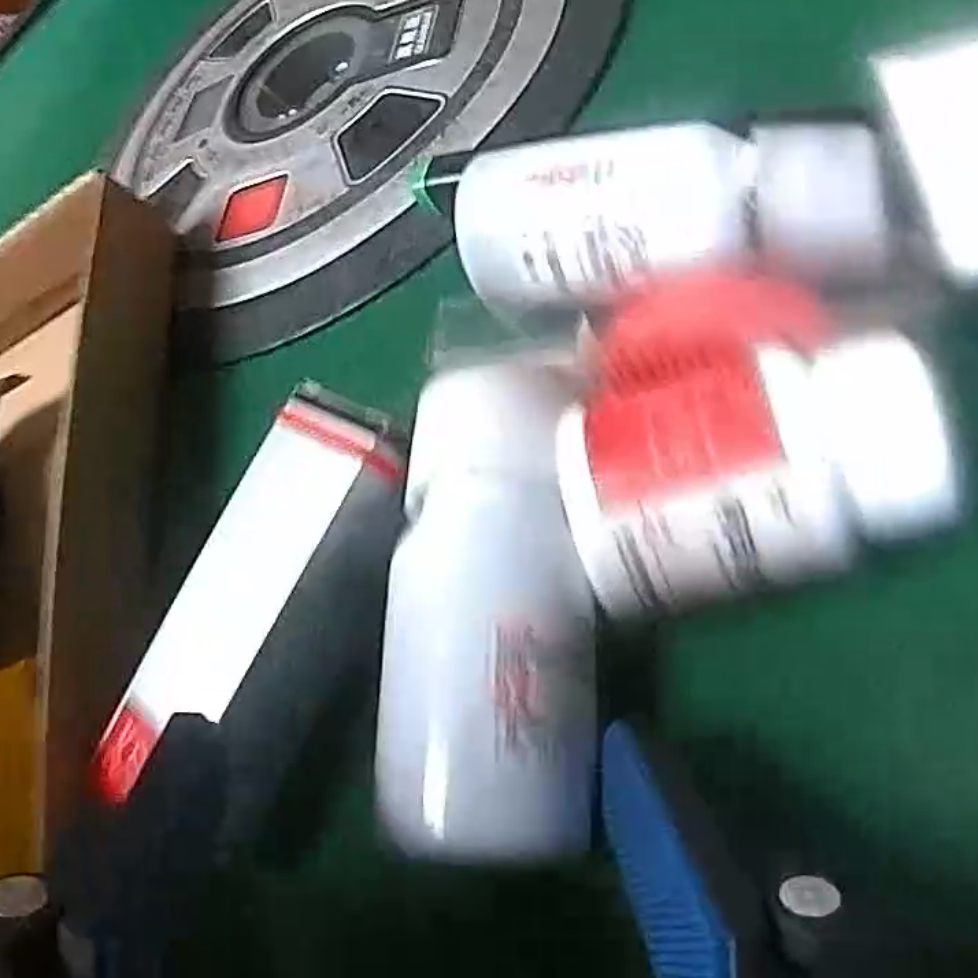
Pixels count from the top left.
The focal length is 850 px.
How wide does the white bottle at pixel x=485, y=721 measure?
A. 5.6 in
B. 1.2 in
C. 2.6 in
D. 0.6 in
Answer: B
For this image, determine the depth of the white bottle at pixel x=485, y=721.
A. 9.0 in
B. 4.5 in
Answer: B
